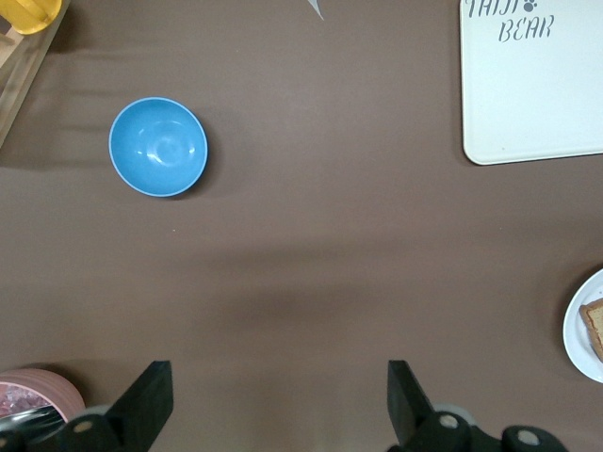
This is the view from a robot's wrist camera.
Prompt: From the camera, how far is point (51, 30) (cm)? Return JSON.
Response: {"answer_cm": 50.7}

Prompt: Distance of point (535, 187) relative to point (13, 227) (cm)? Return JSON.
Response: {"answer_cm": 83.0}

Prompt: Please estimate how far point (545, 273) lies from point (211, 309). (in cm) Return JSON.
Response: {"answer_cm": 55.8}

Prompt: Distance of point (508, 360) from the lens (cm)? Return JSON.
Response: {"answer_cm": 62.9}

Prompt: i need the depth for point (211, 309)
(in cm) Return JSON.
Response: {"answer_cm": 59.8}

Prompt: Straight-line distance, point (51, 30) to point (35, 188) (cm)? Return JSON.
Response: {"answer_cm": 23.0}

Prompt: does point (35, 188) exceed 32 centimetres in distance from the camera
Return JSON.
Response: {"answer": true}

